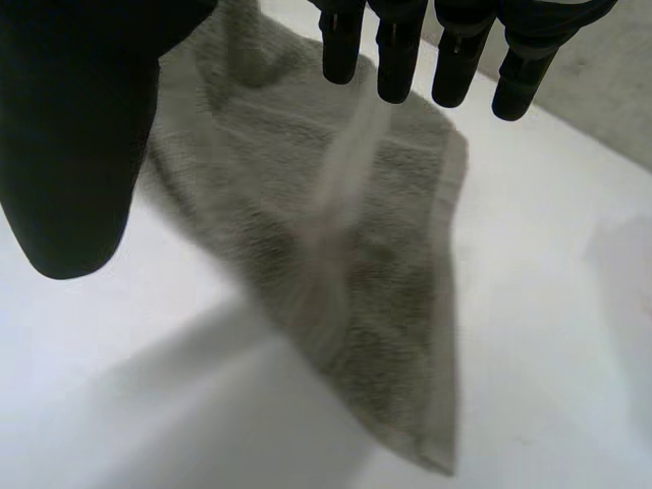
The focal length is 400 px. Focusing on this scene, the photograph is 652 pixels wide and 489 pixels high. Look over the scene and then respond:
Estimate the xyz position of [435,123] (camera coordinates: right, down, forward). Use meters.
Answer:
(0.119, -0.123, 0.421)

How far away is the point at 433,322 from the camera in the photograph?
9.24 inches

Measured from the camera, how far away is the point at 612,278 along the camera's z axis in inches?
12.41

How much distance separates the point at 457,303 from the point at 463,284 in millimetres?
18

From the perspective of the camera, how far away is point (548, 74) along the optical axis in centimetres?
60.9

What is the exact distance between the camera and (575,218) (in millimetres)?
372

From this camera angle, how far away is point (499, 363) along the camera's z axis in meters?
0.222

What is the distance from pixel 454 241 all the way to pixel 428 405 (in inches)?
5.06

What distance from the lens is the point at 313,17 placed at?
0.595 metres

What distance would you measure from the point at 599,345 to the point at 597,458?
0.265 ft

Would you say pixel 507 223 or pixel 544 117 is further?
pixel 544 117

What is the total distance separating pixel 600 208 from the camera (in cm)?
40.9

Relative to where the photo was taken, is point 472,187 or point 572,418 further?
point 472,187

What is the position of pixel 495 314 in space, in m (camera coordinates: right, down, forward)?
(0.107, 0.045, 0.248)

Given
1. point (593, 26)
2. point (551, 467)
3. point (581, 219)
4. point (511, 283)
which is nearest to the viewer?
point (551, 467)

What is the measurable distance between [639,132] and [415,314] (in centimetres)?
55.5

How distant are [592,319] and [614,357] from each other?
28 millimetres

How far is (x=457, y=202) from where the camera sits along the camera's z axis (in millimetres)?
327

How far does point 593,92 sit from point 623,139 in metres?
0.082

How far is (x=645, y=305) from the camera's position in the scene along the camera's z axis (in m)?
0.301

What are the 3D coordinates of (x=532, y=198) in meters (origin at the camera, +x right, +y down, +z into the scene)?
(0.196, -0.040, 0.372)

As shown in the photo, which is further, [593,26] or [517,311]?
[593,26]

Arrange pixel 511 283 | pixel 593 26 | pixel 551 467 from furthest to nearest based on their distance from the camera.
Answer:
1. pixel 593 26
2. pixel 511 283
3. pixel 551 467
